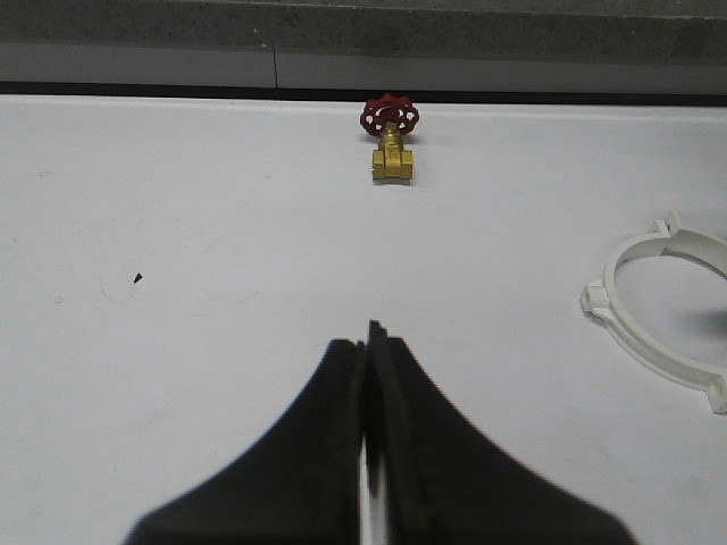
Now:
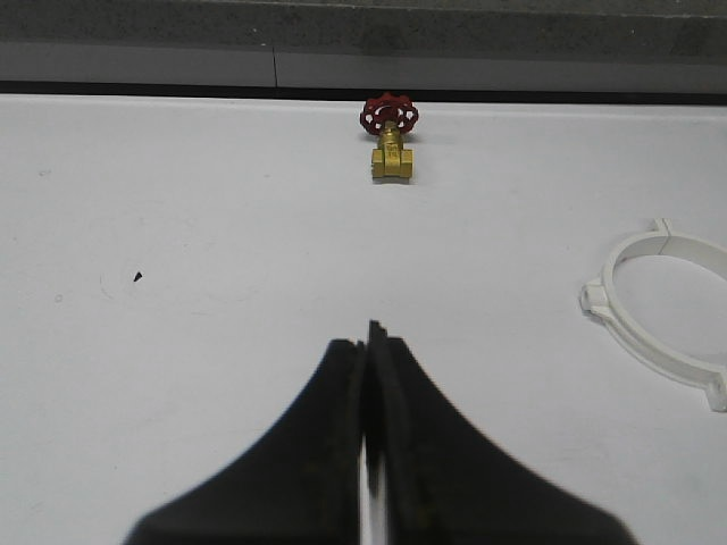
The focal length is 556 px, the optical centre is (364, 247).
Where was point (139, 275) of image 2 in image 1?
[139, 276]
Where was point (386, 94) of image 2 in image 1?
[387, 95]
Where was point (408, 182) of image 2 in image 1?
[408, 183]
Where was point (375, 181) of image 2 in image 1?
[375, 182]
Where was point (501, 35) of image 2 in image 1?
[502, 36]
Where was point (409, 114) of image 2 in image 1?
[410, 115]
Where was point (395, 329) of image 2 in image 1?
[395, 329]
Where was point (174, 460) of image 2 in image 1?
[174, 462]
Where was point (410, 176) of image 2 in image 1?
[411, 177]
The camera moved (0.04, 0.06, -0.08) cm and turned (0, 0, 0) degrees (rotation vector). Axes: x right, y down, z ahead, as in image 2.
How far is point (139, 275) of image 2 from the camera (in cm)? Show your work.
Same point in image 1: (139, 276)
Lens distortion: small
With the camera's turn undone = (139, 276) rotated by (0, 0, 0) degrees = (139, 276)
Parallax in y = 276 - 275 = 1 px, too small to triangulate
Estimated depth ≈ 40.1 cm
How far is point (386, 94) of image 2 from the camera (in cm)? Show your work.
Same point in image 1: (387, 95)
Lens distortion: small
With the camera's turn undone = (387, 95) rotated by (0, 0, 0) degrees = (387, 95)
Parallax in x = 387 - 386 = 1 px, too small to triangulate
Estimated depth ≈ 48.5 cm
